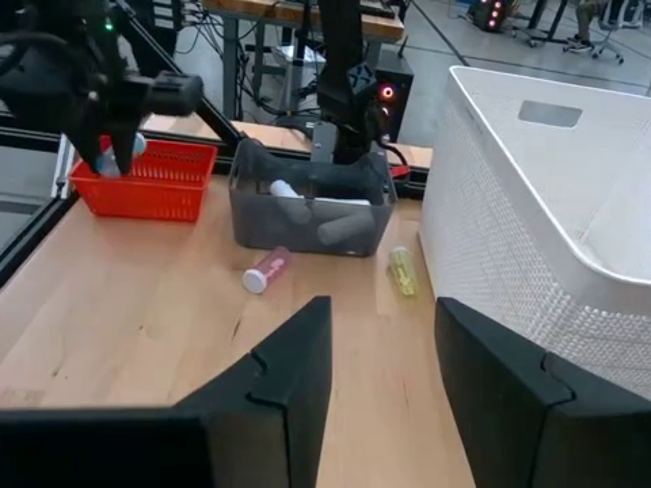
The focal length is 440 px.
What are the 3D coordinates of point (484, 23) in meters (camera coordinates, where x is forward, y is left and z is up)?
(4.876, -1.814, 2.502)

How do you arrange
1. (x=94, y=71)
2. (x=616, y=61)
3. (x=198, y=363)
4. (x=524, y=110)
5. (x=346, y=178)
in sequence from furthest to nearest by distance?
1. (x=616, y=61)
2. (x=346, y=178)
3. (x=524, y=110)
4. (x=198, y=363)
5. (x=94, y=71)

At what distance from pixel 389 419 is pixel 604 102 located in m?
0.45

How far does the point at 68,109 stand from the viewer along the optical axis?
0.35 meters

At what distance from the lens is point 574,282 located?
234 mm

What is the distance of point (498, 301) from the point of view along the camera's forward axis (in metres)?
0.33

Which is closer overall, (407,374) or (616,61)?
(407,374)

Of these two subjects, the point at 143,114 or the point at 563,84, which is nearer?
the point at 143,114

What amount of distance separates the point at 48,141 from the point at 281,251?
1.231ft

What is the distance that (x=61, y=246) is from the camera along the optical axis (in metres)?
0.49

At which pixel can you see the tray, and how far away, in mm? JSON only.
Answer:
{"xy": [312, 209], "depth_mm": 484}

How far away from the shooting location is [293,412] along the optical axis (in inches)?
2.55

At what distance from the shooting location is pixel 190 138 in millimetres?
631

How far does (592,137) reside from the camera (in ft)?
1.76

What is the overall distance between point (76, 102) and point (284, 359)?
1.188 feet

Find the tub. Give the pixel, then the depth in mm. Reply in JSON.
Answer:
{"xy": [608, 204], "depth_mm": 575}

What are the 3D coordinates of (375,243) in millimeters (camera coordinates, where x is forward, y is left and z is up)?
(521, -60, 1)

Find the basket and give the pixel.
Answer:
[148, 183]

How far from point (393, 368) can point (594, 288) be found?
22.8 cm

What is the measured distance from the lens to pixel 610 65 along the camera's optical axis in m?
4.61
